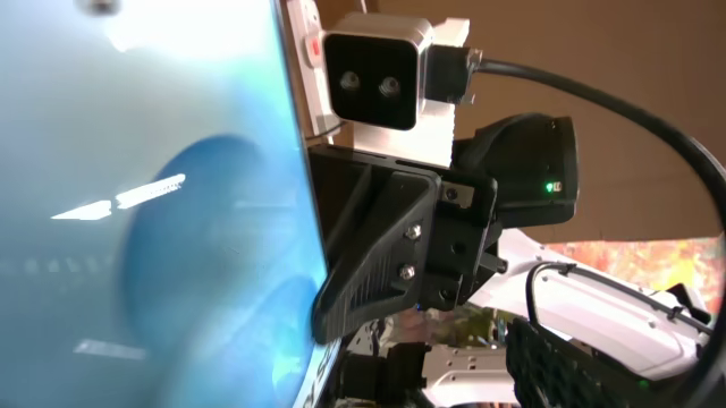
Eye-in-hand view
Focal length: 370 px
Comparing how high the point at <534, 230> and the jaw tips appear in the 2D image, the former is higher.
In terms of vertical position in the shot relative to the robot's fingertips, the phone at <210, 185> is further up.
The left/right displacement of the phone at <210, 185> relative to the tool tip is 1.1 inches left.
